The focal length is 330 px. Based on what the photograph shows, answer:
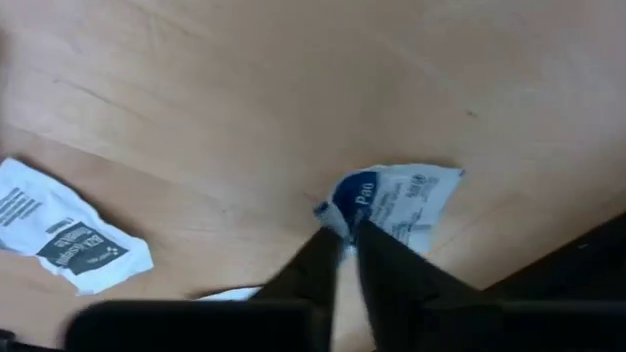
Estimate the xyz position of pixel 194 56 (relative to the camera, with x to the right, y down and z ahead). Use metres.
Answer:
(-0.026, -0.026, 0.070)

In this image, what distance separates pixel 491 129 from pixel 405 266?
40 millimetres

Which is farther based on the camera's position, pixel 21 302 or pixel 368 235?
pixel 21 302

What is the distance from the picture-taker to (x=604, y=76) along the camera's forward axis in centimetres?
6.7

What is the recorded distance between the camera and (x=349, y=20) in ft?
0.208

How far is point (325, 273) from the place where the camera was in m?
0.068

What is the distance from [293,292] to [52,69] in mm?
75

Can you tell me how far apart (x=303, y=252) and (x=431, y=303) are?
3.3 cm

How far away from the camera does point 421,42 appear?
0.065m

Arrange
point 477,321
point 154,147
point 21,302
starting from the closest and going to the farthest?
1. point 477,321
2. point 154,147
3. point 21,302

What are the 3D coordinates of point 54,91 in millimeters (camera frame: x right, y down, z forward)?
(-63, -21, 79)

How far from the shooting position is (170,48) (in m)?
0.069

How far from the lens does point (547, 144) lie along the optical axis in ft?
0.262

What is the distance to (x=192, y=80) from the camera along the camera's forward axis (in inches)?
2.92

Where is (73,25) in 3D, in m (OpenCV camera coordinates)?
(-0.050, -0.031, 0.067)

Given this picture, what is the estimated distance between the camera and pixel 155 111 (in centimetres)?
8.1

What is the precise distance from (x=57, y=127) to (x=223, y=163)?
4.5cm

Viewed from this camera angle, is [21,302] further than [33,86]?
Yes

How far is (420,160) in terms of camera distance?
0.088m

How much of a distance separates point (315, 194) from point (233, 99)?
3.8 centimetres

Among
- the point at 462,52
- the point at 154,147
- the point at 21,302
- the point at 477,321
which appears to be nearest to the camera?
the point at 477,321

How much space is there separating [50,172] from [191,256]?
5.4cm
